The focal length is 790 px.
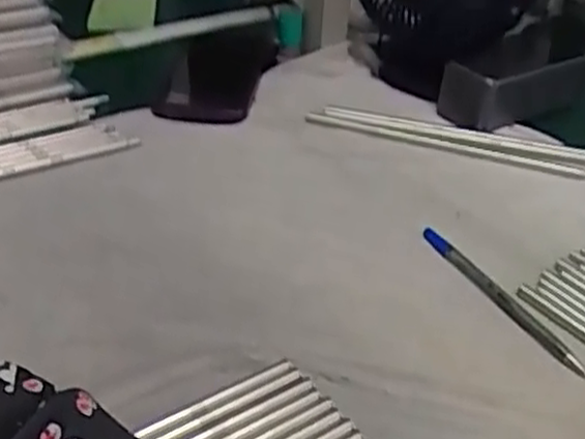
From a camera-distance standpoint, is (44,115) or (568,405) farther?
(44,115)

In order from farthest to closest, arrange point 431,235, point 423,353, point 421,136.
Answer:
point 421,136
point 431,235
point 423,353

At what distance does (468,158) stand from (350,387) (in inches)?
11.96

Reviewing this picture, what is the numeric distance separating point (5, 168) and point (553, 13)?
0.771 metres

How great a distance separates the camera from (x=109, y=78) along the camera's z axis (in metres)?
0.704

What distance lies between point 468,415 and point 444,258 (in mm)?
142

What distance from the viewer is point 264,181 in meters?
0.602

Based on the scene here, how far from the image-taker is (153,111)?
2.283ft

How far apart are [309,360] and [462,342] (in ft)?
0.299

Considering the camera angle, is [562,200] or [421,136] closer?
[562,200]

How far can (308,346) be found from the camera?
0.441 m

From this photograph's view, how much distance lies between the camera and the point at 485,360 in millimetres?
441

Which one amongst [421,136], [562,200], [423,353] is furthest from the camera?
[421,136]

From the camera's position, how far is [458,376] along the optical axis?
1.390 feet

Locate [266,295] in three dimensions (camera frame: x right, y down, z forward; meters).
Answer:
(-0.016, 0.047, 0.480)

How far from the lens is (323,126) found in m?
0.693

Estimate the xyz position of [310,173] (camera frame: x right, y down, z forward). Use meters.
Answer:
(0.014, -0.036, 0.612)

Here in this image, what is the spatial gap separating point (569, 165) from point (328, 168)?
0.662ft

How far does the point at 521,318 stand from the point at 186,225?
230 millimetres

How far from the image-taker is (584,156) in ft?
2.185

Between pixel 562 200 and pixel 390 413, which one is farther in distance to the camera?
pixel 562 200

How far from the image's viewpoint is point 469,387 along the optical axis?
16.47 inches

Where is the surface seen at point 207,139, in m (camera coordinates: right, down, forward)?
(-0.071, -0.067, 0.658)
